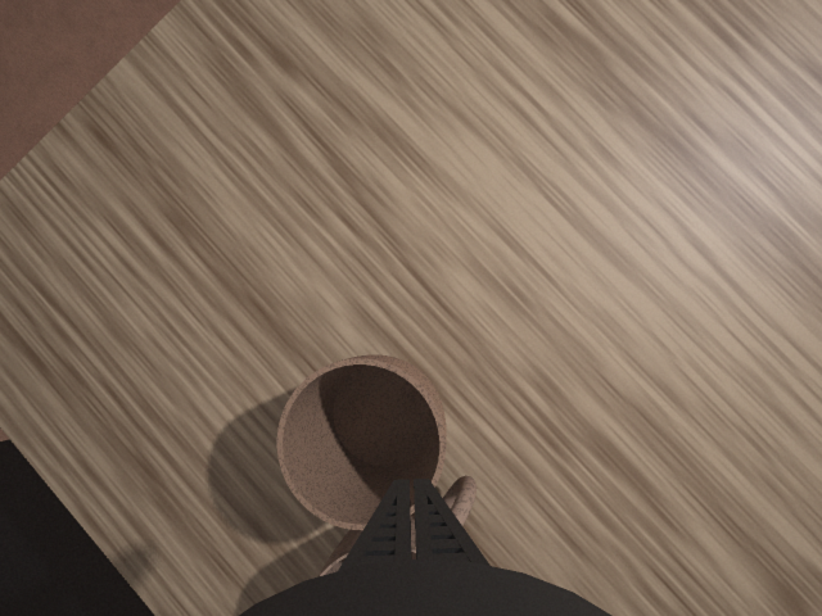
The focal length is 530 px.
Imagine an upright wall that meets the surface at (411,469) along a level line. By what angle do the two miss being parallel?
7 deg

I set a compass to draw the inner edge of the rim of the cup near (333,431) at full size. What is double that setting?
81 mm

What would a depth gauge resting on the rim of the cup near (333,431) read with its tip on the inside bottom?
87 mm

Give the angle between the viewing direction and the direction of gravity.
5 deg

